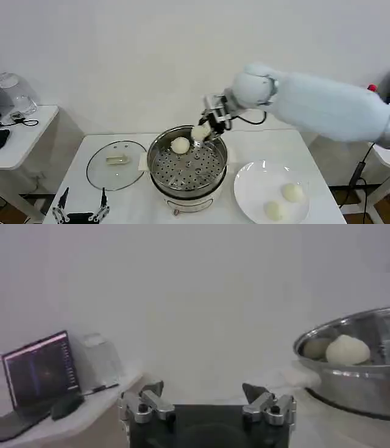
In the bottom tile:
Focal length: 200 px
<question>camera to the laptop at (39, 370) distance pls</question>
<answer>Roughly 82.9cm</answer>
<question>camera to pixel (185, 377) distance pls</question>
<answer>Roughly 76.8cm</answer>
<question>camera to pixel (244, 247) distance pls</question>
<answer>Roughly 63.3cm</answer>
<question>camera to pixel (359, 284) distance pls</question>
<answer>Roughly 58.9cm</answer>
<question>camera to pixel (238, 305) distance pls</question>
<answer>Roughly 67.6cm</answer>
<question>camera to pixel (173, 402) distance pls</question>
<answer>Roughly 80.1cm</answer>
